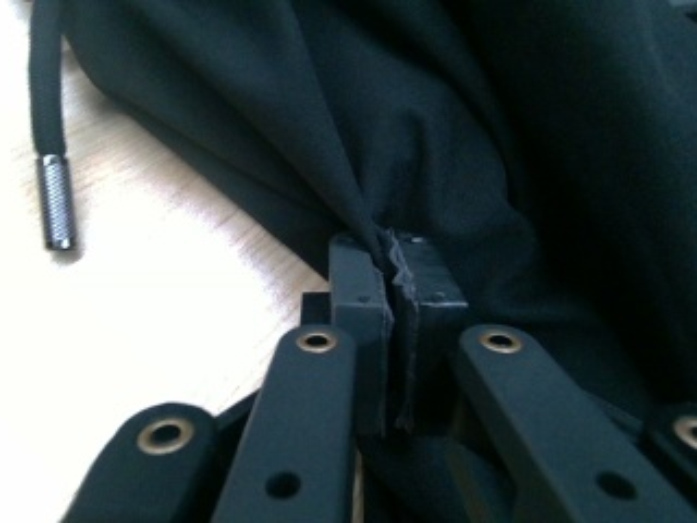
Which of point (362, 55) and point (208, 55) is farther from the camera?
point (362, 55)

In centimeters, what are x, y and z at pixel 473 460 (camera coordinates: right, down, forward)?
(1.9, 3.1, 7.3)

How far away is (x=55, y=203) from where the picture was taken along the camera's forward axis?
11.3 cm

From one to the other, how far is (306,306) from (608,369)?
0.313 feet

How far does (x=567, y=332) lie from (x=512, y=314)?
0.067ft

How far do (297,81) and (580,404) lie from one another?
0.085 m

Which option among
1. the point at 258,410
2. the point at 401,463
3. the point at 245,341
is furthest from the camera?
the point at 245,341

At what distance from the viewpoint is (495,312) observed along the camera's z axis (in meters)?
0.134

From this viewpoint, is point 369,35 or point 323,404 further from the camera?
point 369,35

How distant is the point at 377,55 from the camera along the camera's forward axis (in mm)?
149

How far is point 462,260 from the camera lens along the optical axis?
0.131 metres

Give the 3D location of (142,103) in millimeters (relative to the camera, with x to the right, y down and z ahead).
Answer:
(-51, -39, 116)

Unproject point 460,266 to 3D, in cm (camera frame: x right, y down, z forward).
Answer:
(3.1, 0.1, 13.0)

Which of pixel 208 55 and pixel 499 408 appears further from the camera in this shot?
pixel 208 55

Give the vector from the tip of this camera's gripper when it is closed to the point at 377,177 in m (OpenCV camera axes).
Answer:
(0.002, -0.024, 0.013)

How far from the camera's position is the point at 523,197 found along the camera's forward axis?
0.155 meters

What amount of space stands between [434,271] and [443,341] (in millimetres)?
16

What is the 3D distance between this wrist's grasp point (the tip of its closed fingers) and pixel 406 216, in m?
0.026

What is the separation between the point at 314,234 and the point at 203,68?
0.048 meters

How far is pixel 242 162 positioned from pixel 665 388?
0.131 metres

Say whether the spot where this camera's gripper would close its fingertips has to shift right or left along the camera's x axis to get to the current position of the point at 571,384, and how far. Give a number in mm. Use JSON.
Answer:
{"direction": "right", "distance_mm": 25}

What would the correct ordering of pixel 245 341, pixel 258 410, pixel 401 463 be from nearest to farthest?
pixel 258 410 < pixel 401 463 < pixel 245 341

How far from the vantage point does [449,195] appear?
0.444 feet

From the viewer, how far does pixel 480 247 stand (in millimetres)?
134

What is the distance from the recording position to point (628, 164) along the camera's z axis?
11.5 centimetres

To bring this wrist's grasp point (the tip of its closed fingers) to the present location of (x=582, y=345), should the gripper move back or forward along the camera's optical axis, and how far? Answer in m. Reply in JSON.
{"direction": "forward", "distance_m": 0.029}

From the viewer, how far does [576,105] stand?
127 millimetres
